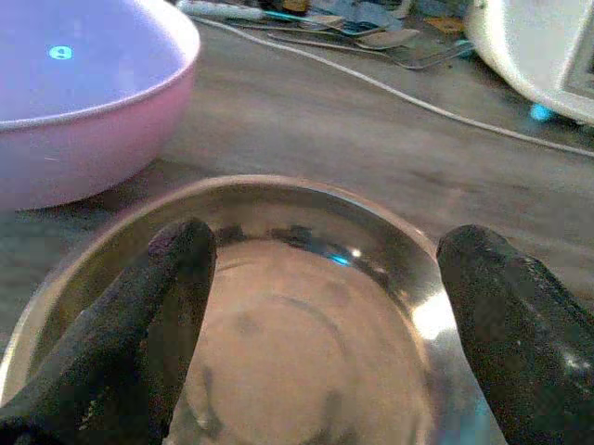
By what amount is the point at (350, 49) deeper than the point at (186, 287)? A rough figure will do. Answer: 10 inches
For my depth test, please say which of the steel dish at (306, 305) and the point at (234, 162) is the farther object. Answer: the point at (234, 162)
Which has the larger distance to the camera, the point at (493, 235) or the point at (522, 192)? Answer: the point at (522, 192)
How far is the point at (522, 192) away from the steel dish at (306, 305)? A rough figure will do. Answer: 6 inches
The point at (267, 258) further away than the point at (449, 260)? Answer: yes
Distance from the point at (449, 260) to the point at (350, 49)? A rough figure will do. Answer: 11 inches
